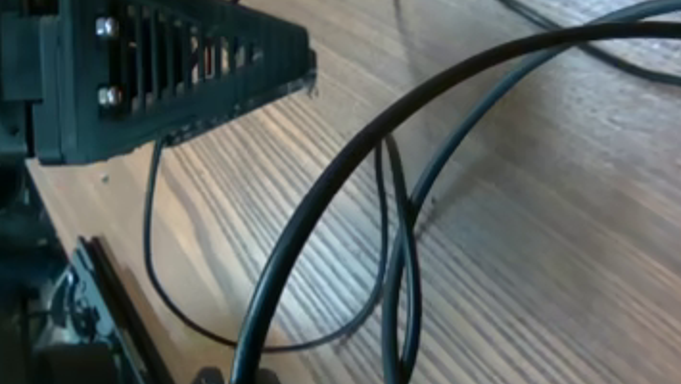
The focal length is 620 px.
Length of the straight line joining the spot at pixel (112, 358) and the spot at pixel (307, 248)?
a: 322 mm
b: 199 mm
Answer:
b
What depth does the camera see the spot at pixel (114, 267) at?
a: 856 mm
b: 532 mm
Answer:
b
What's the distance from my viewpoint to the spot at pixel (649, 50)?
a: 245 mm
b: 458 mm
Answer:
a
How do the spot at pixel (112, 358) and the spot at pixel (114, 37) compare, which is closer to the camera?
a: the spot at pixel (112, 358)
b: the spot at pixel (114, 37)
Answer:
b
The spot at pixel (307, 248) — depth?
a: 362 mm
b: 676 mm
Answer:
a
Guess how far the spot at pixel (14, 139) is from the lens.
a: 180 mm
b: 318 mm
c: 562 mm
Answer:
a
